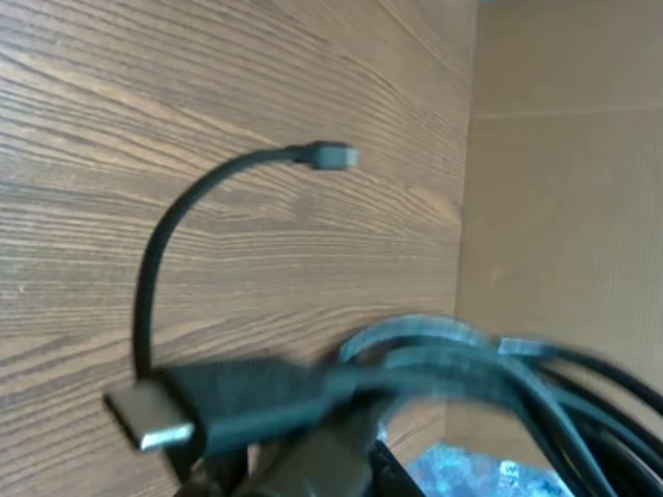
Prompt: Depth to the spot at pixel (245, 58), please.
Response: 470 mm.

Prompt: Quick one: the spot at pixel (183, 124) or the spot at pixel (519, 31), which is farther out from the camera?
Response: The spot at pixel (519, 31).

Prompt: How far is the spot at pixel (51, 126) from the spot at pixel (245, 58)?
Response: 196 mm.

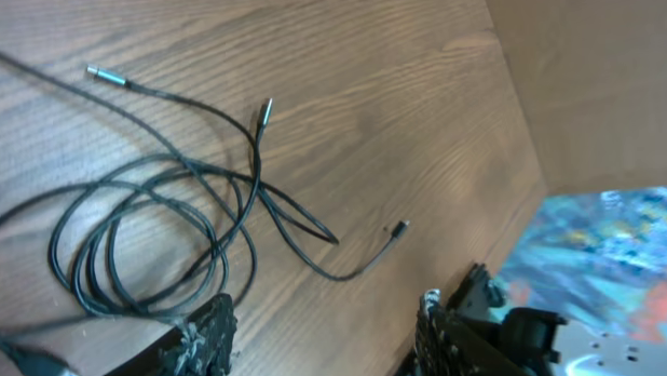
Prompt: Depth to the spot at pixel (343, 296), please.
Response: 429 mm.

Prompt: Quick one: the spot at pixel (447, 356) or the spot at pixel (650, 41), which is farther out from the camera?
Response: The spot at pixel (650, 41).

Prompt: How far is the spot at pixel (447, 356) from the spot at pixel (650, 41)?
Response: 853 mm.

